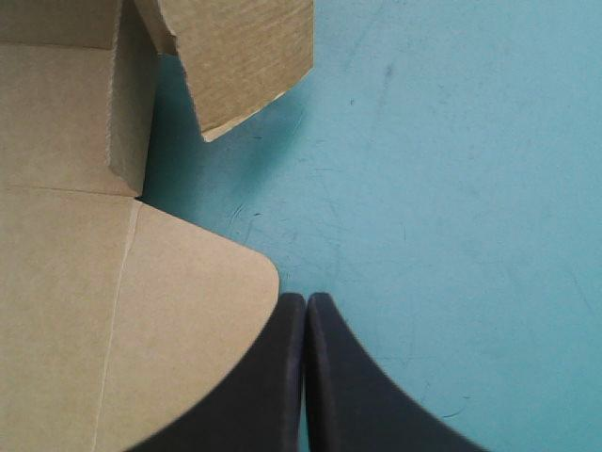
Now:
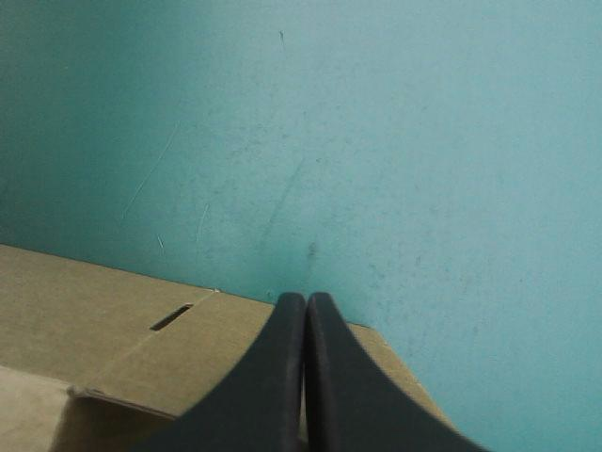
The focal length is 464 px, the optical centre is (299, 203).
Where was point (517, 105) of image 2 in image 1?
out of view
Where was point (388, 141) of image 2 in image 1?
out of view
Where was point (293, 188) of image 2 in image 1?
[375, 20]
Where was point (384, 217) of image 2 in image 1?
[452, 47]
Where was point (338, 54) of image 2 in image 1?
out of view
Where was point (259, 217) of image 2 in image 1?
[345, 40]
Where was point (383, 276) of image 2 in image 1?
[450, 93]
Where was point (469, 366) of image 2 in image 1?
[525, 170]
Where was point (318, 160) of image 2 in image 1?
[397, 0]
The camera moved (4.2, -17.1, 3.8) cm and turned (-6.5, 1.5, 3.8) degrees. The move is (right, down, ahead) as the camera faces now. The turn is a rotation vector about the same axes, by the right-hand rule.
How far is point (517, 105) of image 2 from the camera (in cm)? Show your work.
In image 1: out of view, so can't triangulate
Depth by eye ≈ 30.9 cm
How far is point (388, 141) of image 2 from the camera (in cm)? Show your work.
In image 1: out of view, so can't triangulate
Depth by eye ≈ 30.3 cm
